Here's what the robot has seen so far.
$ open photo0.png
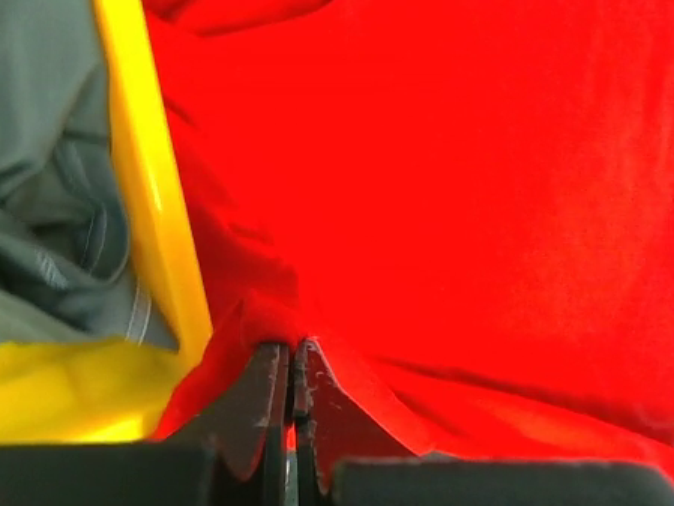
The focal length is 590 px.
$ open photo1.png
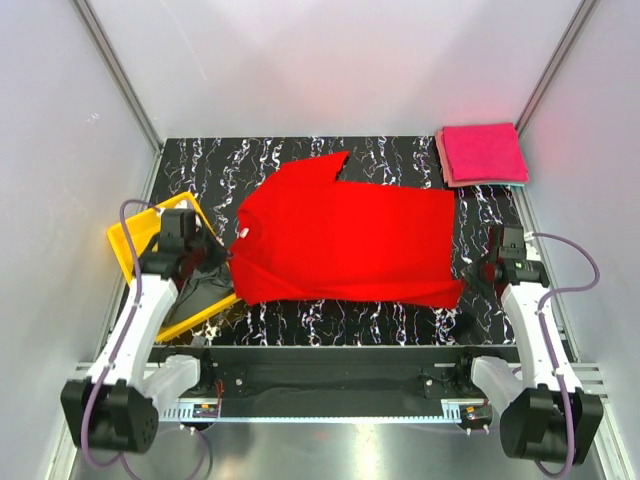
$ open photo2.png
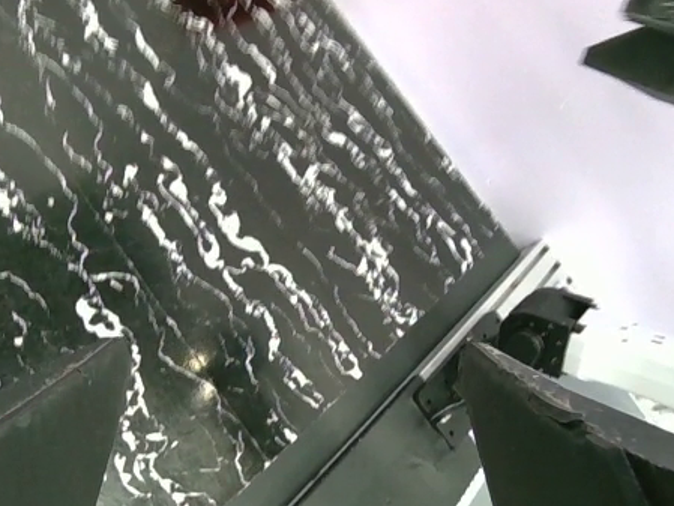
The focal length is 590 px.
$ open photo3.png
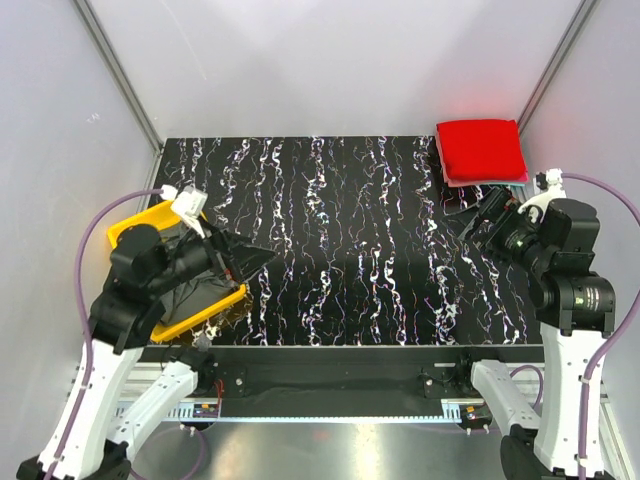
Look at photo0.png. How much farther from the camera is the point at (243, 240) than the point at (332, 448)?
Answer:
How much farther the point at (243, 240) is than the point at (332, 448) from the camera: 7.2 inches.
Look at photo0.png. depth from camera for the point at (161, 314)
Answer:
The range from the camera to the point at (161, 314) is 8.3 inches.
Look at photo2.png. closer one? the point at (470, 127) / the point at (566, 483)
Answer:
Of the point at (470, 127) and the point at (566, 483), the lower depth value goes to the point at (566, 483).
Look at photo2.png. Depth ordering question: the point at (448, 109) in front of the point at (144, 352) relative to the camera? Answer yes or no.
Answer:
no
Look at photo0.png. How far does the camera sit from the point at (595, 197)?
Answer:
In camera coordinates, the point at (595, 197) has a depth of 16.3 inches.
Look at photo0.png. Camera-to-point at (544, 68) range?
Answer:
The distance from the camera to the point at (544, 68) is 14.0 inches.
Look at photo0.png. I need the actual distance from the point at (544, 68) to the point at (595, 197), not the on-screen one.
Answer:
A string stretched from the point at (544, 68) to the point at (595, 197) would measure 4.2 inches.
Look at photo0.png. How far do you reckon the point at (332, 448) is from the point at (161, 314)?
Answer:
Measured in 3D, the distance from the point at (332, 448) to the point at (161, 314) is 5.8 inches.
